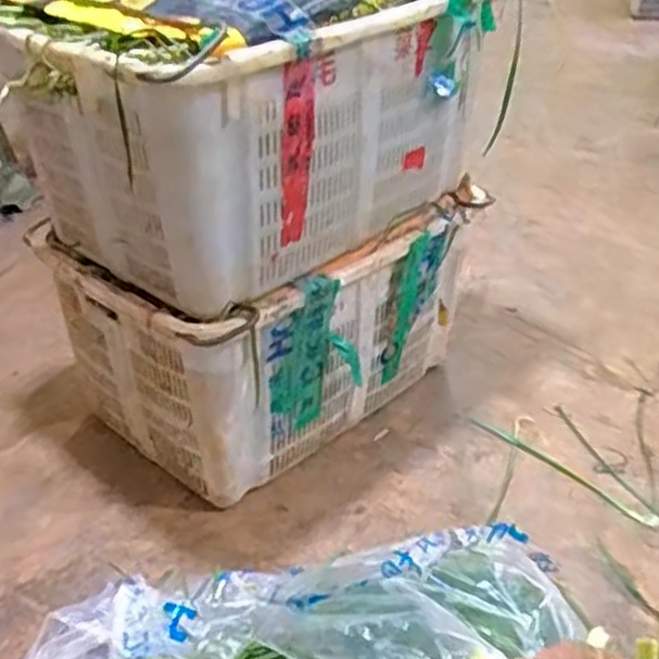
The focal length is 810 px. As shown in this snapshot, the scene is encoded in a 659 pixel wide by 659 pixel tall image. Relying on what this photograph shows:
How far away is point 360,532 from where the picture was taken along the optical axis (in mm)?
1270

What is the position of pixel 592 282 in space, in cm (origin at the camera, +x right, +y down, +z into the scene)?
(64.6, -11.5, 202.0)

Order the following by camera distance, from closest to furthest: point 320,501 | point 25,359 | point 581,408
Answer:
point 320,501 < point 581,408 < point 25,359

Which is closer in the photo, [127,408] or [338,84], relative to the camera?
[338,84]

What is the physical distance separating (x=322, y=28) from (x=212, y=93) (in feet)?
0.575

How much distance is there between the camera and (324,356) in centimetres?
127.7

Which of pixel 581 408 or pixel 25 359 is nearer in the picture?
pixel 581 408

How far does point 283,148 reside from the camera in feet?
3.403

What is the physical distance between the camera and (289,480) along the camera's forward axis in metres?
1.367

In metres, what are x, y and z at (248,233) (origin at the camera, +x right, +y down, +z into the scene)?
(-0.108, -0.127, 1.074)

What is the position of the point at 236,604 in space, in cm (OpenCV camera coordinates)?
(-11.5, 33.9, 100.5)

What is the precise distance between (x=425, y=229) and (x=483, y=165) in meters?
1.386

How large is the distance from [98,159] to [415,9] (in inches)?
18.76

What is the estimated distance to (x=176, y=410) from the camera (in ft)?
3.955

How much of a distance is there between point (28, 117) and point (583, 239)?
1.576 metres

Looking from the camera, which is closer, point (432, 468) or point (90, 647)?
point (90, 647)

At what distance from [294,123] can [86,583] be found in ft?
2.383

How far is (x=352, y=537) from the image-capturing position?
4.128 feet

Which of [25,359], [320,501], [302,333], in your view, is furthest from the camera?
[25,359]

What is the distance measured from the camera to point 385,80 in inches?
44.60

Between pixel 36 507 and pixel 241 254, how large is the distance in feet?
1.965

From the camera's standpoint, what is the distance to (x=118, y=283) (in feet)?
3.969

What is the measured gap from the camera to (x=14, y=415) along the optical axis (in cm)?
150.4
